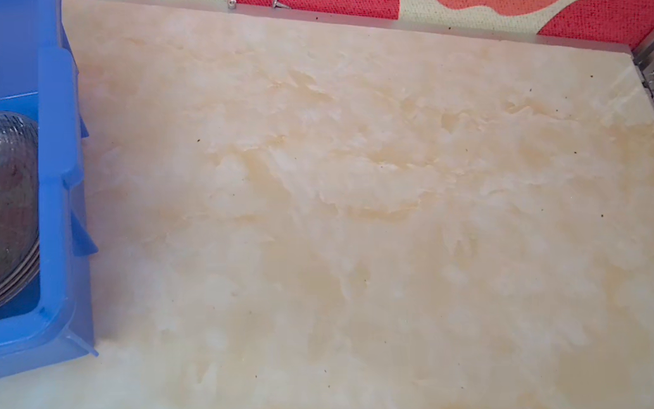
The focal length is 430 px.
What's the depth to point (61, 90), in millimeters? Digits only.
221
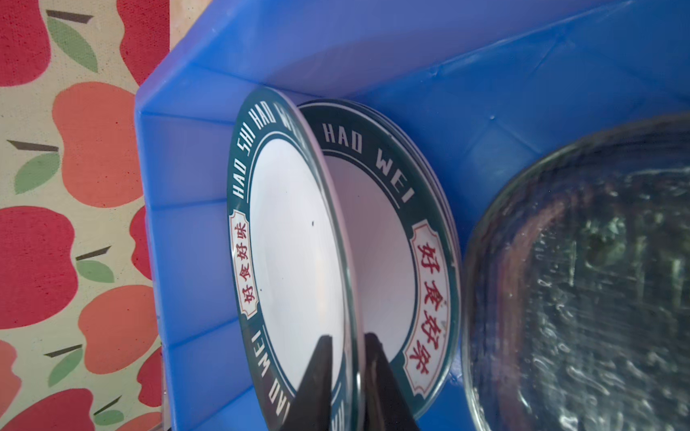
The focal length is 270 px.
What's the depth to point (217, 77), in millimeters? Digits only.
132
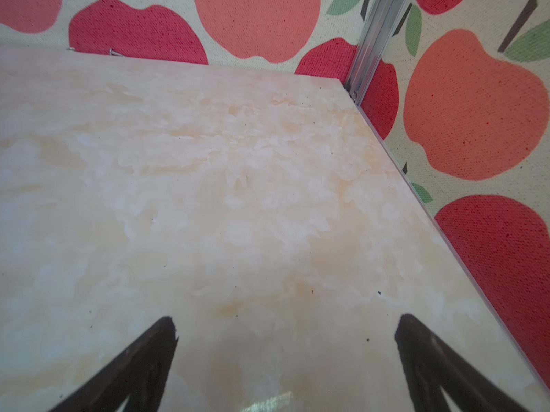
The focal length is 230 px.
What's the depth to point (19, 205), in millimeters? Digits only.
177
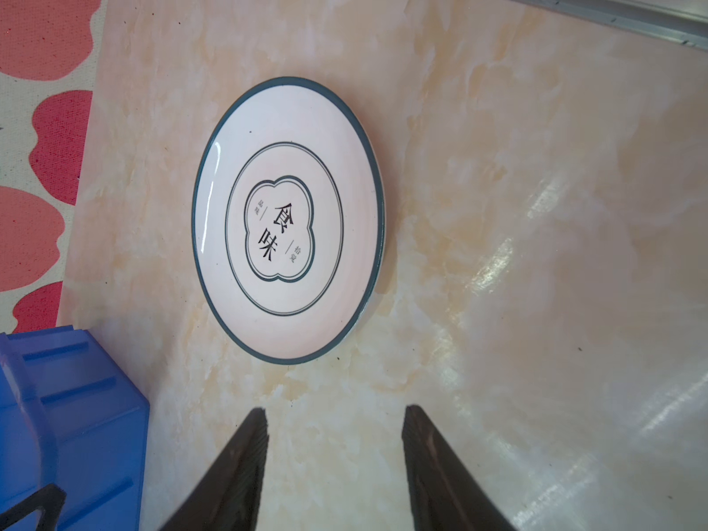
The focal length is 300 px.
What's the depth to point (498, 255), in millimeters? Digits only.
149
